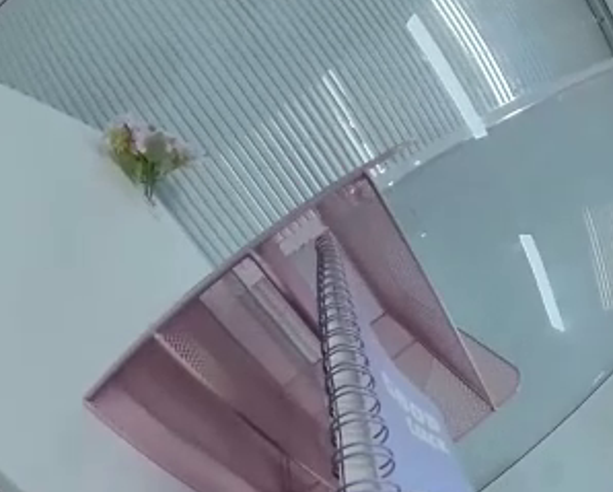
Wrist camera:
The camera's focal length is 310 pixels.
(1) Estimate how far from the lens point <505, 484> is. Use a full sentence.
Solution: The estimated depth of point <505, 484> from the camera is 0.790 m.
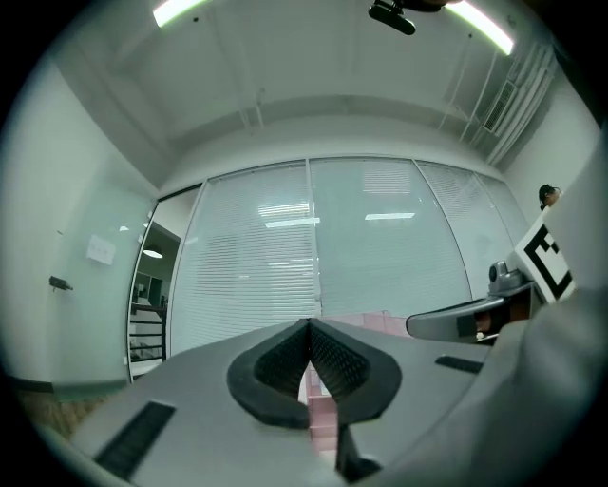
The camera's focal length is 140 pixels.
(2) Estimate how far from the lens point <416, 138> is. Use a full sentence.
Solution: The estimated depth of point <416, 138> from the camera is 1.287 m.
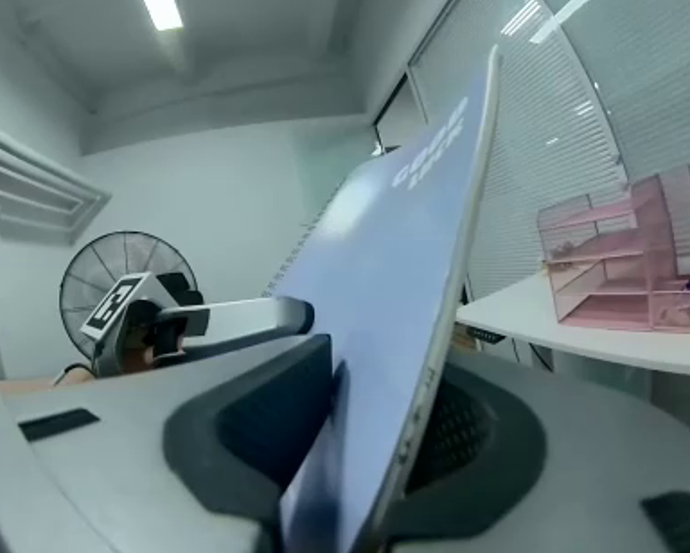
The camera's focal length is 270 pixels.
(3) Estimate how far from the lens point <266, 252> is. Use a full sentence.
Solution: The estimated depth of point <266, 252> from the camera is 2.365 m.
